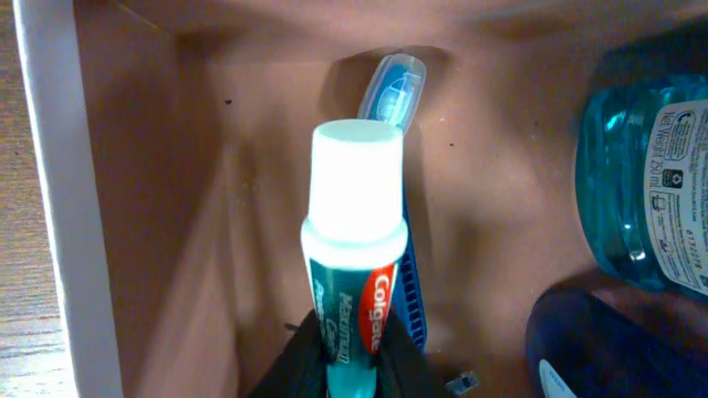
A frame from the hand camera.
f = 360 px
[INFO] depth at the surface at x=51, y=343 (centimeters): 17
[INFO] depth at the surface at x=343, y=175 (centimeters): 6
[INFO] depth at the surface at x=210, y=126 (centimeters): 15
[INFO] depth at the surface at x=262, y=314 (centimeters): 17
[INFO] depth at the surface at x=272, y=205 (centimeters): 16
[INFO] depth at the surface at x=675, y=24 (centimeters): 12
